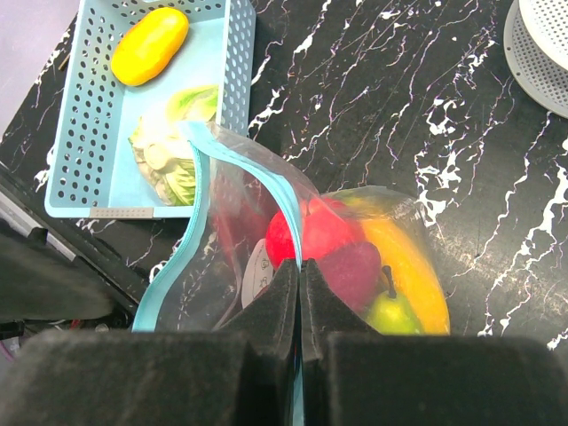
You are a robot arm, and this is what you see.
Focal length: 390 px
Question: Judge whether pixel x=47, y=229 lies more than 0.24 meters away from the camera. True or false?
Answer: True.

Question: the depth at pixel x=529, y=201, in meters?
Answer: 0.348 meters.

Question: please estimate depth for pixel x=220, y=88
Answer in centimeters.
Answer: 38.6 centimeters.

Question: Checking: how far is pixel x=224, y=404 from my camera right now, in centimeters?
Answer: 3.3 centimeters.

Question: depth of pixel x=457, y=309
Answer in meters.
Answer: 0.351 meters.

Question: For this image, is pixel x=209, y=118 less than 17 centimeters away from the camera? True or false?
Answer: False.

